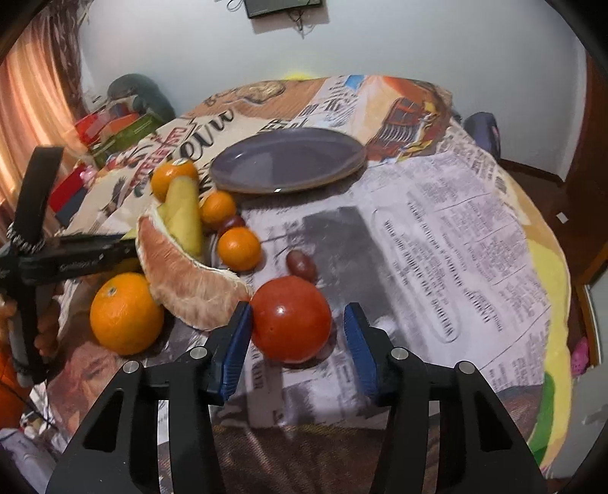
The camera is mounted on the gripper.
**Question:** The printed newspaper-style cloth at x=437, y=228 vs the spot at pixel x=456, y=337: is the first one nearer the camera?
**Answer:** No

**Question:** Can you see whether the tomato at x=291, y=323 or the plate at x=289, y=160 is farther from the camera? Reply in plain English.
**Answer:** Ranking the tomato at x=291, y=323 and the plate at x=289, y=160 by depth, the farther comes out as the plate.

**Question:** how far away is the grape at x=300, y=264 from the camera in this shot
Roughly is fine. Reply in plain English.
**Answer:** In camera coordinates, the grape at x=300, y=264 has a depth of 163 mm.

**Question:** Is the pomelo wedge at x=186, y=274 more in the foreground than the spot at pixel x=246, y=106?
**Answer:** Yes

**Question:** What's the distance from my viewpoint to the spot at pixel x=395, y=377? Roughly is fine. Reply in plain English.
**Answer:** The spot at pixel x=395, y=377 is at a depth of 66 mm.

